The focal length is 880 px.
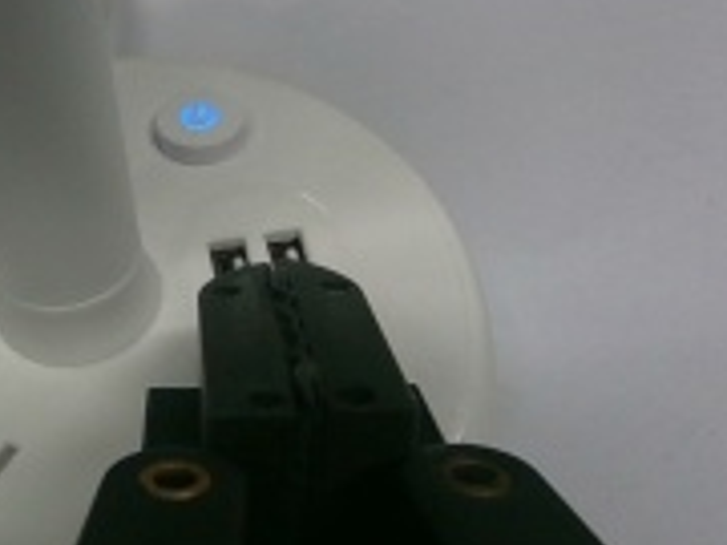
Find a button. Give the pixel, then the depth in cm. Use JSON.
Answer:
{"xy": [199, 127], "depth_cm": 14.5}

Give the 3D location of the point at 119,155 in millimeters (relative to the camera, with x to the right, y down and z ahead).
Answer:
(-29, -14, 102)

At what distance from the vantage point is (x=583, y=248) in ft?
0.581

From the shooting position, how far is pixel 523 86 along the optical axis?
0.207 metres

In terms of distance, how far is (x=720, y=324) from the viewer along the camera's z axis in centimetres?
16.8

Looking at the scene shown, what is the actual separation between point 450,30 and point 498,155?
4.3 cm

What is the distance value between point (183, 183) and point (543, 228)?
75mm

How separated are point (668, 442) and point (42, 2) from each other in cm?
11.9

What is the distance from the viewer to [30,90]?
8.4 centimetres

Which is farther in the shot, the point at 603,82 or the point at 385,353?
the point at 603,82

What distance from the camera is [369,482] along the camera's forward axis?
0.079 meters

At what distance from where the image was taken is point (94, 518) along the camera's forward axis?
6.4 cm

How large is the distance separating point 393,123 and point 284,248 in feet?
0.231

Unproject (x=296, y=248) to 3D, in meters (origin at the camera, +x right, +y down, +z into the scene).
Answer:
(-0.011, -0.004, 0.135)

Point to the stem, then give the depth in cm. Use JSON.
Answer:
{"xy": [2, 70], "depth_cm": 8.1}

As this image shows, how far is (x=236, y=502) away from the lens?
6.8cm

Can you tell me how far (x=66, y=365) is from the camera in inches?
4.55

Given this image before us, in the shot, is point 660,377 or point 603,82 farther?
point 603,82

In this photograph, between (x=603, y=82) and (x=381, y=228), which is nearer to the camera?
(x=381, y=228)
